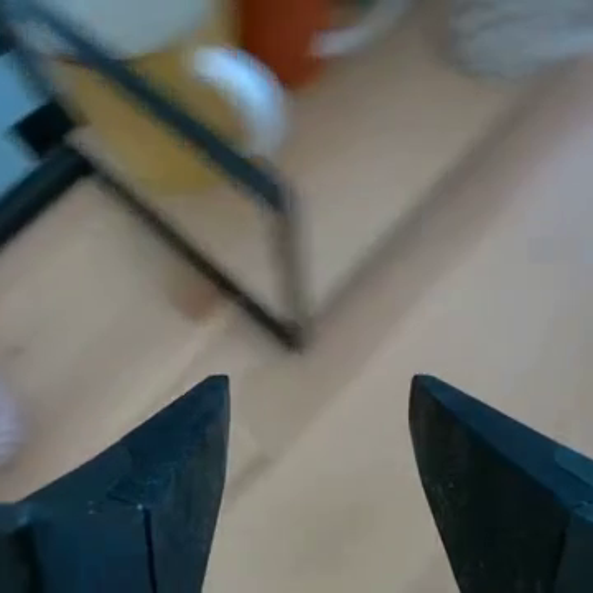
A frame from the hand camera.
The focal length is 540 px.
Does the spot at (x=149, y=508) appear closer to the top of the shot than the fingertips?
No.
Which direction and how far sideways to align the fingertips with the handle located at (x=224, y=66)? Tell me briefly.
About 1.1 inches left, I think.
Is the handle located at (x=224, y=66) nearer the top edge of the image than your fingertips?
Yes.
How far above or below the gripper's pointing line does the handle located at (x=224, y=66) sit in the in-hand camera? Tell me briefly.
Move 2.8 inches up.
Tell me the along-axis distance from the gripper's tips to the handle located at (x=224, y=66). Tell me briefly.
5.7 inches forward.
